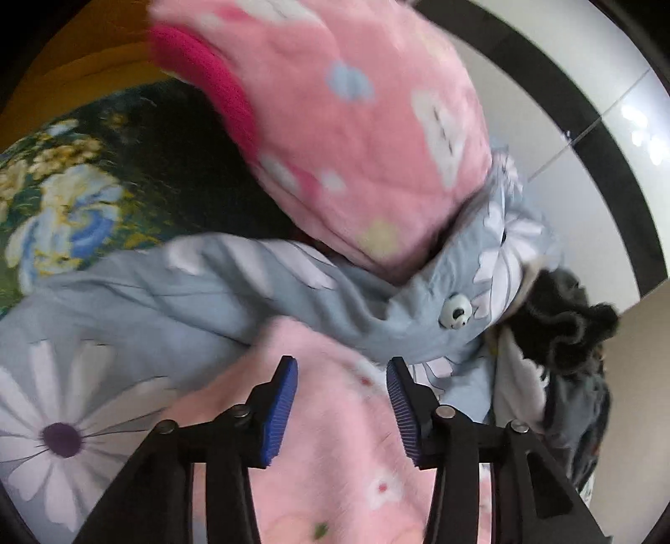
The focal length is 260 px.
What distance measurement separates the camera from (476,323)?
19.7 cm

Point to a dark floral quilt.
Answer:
(76, 197)

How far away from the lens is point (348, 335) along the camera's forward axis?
0.599ft

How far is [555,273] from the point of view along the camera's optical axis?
0.755ft

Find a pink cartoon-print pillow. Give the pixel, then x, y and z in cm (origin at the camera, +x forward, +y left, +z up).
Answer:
[356, 138], at (14.4, -1.2, 9.7)

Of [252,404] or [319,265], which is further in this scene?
[319,265]

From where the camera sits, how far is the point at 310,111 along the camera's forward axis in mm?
129

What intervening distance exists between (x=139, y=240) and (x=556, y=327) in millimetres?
477

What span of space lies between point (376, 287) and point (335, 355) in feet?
0.181

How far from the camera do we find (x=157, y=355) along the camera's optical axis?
0.524 ft

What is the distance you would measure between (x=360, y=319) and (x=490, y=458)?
126 millimetres

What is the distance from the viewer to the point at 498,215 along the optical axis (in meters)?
0.179

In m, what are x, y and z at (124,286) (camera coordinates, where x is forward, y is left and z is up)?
(0.159, 0.175, 0.004)

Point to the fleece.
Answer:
(335, 440)

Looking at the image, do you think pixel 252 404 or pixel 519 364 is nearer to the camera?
pixel 252 404

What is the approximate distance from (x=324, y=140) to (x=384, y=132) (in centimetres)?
4.0

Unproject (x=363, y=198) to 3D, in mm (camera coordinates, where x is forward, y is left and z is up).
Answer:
(166, -18, 63)

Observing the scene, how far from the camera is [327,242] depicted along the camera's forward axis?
0.186 metres

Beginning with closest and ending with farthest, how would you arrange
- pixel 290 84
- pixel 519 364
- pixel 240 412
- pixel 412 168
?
pixel 240 412 → pixel 290 84 → pixel 412 168 → pixel 519 364

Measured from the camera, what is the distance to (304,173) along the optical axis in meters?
0.154
